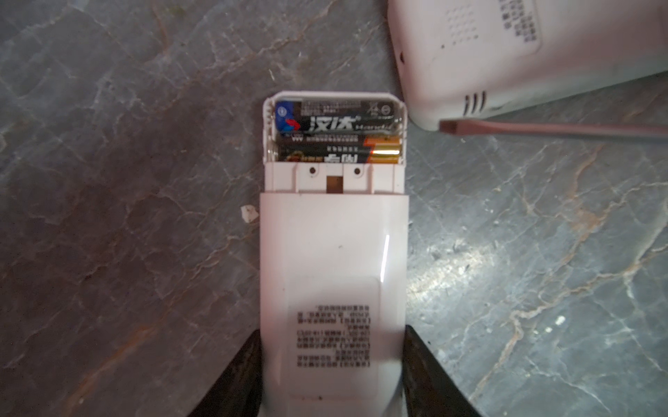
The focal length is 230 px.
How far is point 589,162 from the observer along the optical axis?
95 millimetres

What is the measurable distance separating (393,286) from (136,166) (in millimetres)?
112

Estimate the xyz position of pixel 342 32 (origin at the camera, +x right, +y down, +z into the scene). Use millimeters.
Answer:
(5, -66, 94)

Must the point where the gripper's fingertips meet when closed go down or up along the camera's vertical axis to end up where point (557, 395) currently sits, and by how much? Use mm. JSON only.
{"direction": "down", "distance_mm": 24}

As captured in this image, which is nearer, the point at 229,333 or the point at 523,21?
the point at 523,21

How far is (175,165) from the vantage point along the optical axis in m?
0.097

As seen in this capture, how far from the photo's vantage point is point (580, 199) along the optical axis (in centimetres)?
9.6

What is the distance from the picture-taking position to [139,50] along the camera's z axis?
0.314 ft

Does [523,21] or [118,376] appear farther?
[118,376]

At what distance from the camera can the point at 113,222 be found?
98 mm

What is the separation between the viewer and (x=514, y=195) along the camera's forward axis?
96 millimetres

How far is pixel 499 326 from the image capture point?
98 millimetres

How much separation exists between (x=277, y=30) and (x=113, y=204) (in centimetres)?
9.6

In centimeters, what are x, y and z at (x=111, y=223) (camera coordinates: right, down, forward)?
(-9.2, 0.7, 9.9)

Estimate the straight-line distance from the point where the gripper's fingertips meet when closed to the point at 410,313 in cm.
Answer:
3.6

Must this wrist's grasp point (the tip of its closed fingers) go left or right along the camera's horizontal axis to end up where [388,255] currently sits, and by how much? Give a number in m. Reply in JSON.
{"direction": "right", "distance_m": 0.021}

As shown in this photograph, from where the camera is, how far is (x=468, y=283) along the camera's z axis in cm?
9.8

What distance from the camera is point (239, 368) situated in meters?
0.073

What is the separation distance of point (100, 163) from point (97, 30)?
0.166 feet

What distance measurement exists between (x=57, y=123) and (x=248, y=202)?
0.279 feet

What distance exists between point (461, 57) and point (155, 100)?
0.118 m

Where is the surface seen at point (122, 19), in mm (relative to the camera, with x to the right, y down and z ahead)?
(-85, -71, 95)

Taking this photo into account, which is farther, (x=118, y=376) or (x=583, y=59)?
(x=118, y=376)

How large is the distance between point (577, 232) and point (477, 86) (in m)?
0.073

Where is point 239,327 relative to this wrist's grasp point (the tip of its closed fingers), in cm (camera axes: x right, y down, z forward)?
(-3.8, -0.3, 0.5)
